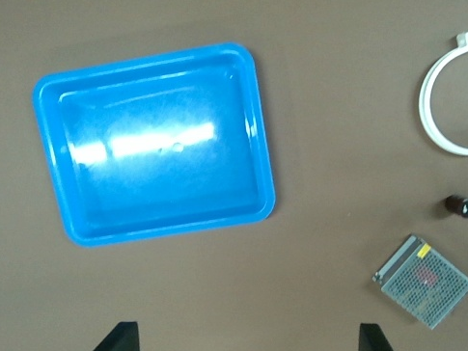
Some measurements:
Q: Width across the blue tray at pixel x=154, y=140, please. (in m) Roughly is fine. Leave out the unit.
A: 0.33
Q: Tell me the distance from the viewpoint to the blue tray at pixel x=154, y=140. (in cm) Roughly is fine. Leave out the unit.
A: 59
